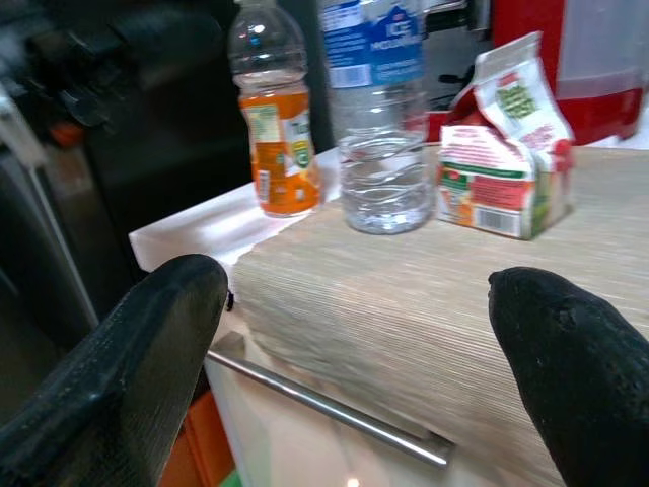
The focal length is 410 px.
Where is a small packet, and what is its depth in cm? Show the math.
Pixel: (505, 154)
Opposite edges: (501, 233), (511, 43)
Span in the image = √((511 - 501)² + (233 - 43)²) = 190 px
Physical span ≈ 11.8 cm
Distance from the camera = focal length × physical span / span in the image = 410 × 11.8 / 190 = 25.5 cm
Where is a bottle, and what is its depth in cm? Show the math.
Pixel: (267, 53)
Opposite edges: (243, 112), (307, 101)
Span in the image = √((307 - 243)² + (112 - 101)²) = 65 px
Physical span ≈ 5.2 cm
Distance from the camera = focal length × physical span / span in the image = 410 × 5.2 / 65 = 32.8 cm
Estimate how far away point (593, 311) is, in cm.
6.9
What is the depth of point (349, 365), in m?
0.239
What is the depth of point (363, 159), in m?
0.273
